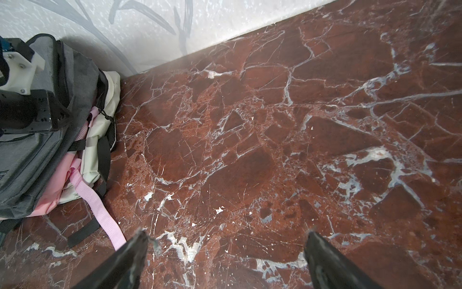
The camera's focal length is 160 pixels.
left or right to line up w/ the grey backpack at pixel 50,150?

Left.

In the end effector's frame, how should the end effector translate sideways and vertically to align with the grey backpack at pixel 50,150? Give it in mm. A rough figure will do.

369 millimetres to the left, 71 millimetres down.

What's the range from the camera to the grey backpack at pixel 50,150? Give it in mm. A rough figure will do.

338 millimetres.

